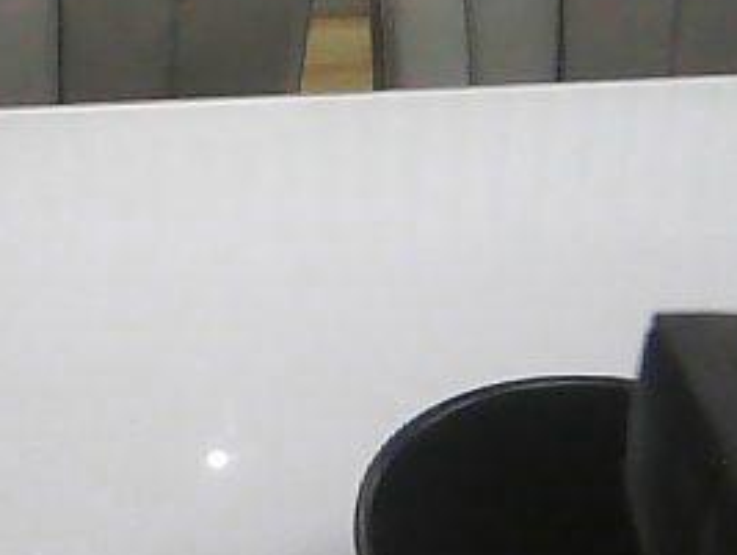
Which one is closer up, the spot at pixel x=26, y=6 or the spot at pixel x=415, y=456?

spot at pixel x=415, y=456

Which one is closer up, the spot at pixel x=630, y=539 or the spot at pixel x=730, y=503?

spot at pixel x=730, y=503

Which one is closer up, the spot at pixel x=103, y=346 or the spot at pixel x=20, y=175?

spot at pixel x=103, y=346

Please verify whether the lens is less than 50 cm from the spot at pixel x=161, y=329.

No.

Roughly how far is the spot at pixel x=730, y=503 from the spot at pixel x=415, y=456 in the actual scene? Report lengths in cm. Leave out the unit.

35.4

